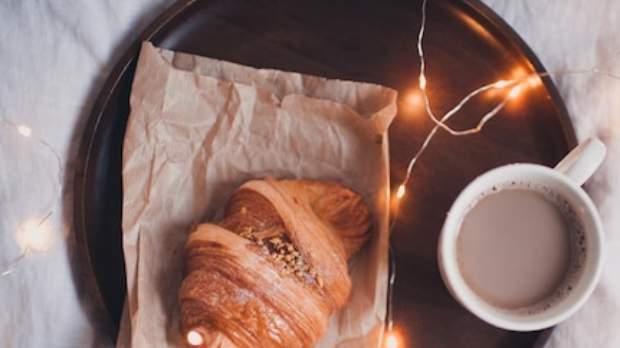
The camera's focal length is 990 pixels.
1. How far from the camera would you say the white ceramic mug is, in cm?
Close to 61.4 cm.
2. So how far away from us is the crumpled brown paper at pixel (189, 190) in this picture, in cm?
About 63.7 cm from the camera.
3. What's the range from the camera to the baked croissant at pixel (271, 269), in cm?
It's 60.8 cm away.
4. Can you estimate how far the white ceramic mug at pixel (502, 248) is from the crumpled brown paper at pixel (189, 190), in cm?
I get 20.5 cm.
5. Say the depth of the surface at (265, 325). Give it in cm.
Depth: 60.3 cm.
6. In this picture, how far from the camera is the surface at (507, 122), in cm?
65.0 cm from the camera.
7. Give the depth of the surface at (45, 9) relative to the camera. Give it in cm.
Looks like 66.9 cm.
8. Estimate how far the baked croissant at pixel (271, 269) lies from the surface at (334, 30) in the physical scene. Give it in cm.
It comes to 16.8 cm.
